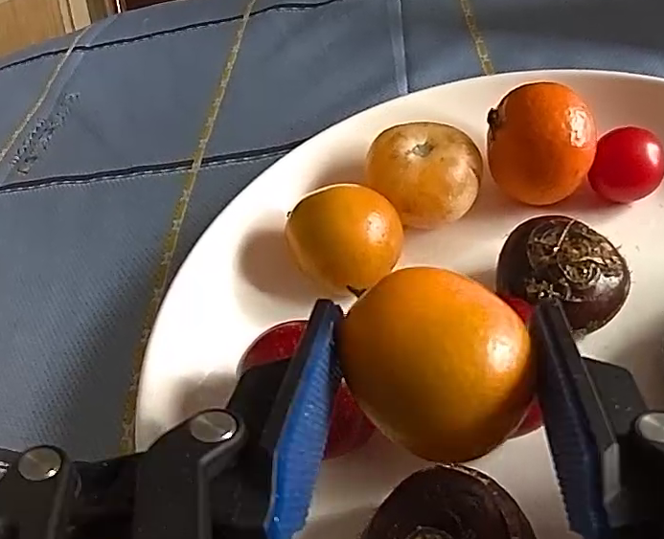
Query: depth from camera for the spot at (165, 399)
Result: The camera is 6.4 in from the spot at (165, 399).
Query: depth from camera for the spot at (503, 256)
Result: The camera is 7.1 in from the spot at (503, 256).
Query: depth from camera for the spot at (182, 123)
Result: The camera is 12.7 in from the spot at (182, 123).
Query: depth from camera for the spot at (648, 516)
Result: The camera is 2.6 in from the spot at (648, 516).
